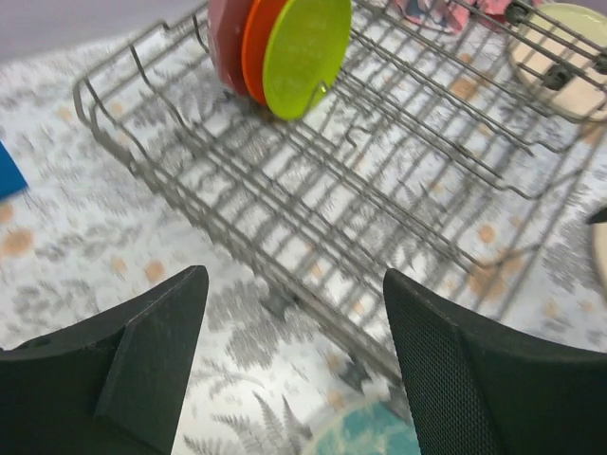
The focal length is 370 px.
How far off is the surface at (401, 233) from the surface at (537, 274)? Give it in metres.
0.164
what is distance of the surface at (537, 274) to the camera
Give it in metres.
0.423
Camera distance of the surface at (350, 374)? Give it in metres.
0.333
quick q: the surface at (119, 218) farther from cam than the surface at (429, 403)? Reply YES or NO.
YES
